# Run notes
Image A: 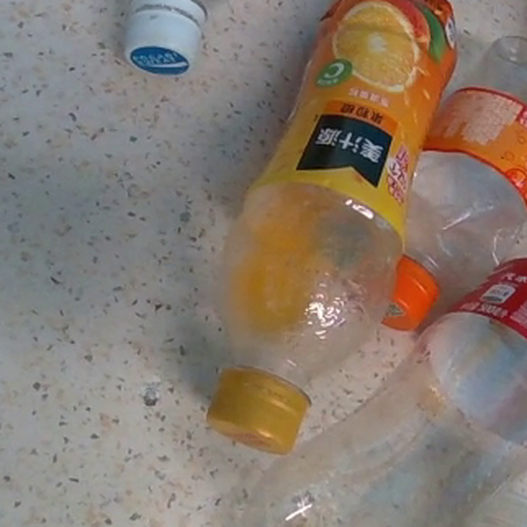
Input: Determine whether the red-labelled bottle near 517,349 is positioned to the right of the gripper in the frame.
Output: yes
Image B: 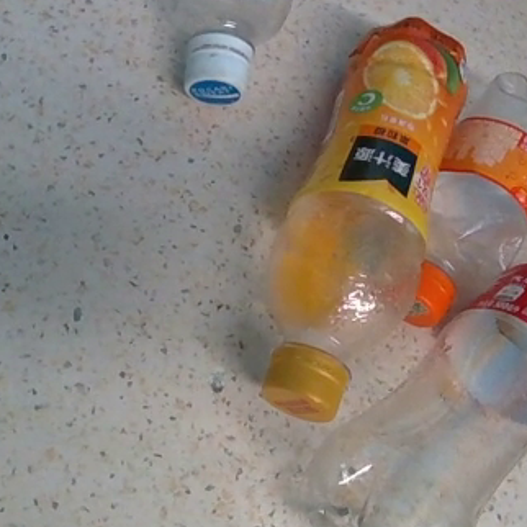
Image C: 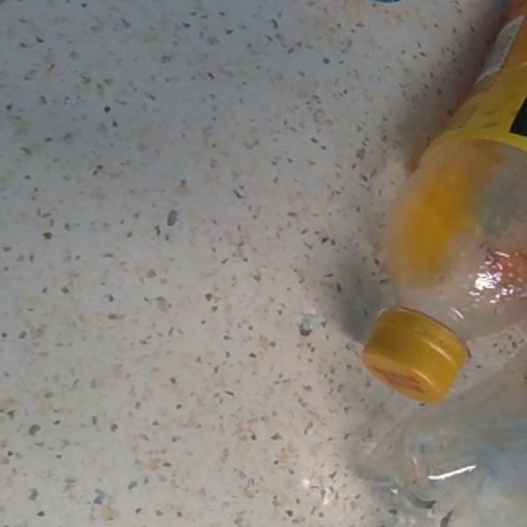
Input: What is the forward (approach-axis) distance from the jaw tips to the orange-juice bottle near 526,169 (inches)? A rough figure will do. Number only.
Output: 5
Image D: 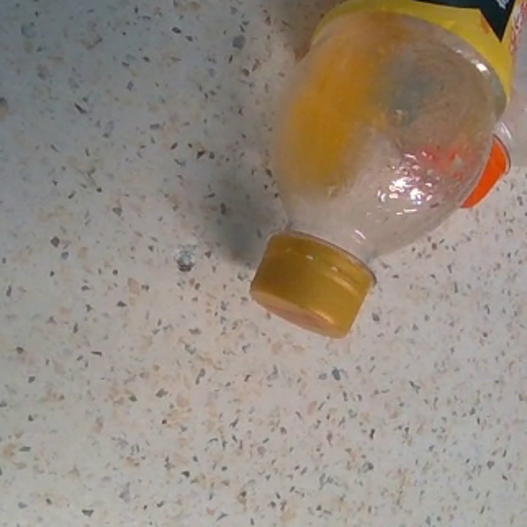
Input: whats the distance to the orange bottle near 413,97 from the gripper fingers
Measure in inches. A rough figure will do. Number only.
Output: 4
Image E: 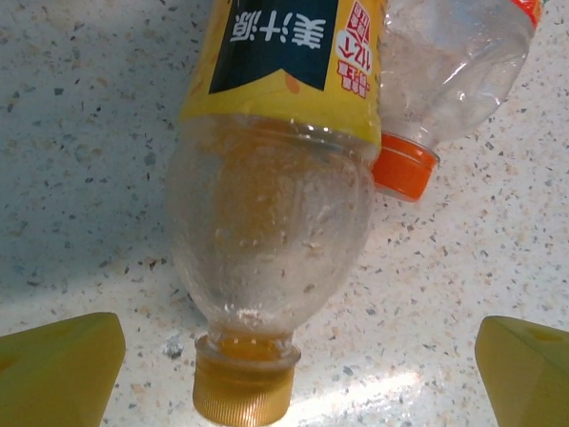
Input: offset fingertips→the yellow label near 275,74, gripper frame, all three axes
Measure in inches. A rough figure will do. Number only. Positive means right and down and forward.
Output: (0, -2, 1)
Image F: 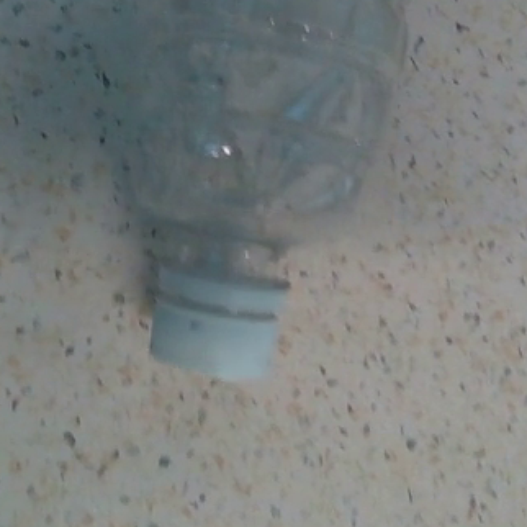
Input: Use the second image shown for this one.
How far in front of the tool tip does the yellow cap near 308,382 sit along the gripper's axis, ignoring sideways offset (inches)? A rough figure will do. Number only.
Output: 4
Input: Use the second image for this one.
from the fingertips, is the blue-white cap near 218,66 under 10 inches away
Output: yes
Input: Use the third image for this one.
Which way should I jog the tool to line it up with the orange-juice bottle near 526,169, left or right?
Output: right
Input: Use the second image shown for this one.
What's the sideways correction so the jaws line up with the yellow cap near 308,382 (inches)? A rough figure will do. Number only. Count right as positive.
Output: 1
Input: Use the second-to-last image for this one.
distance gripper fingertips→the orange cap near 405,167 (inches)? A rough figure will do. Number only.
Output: 3
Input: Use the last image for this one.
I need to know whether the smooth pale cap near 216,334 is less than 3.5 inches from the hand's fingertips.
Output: yes
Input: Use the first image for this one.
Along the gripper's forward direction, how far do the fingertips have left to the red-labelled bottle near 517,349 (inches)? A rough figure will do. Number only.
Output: 4
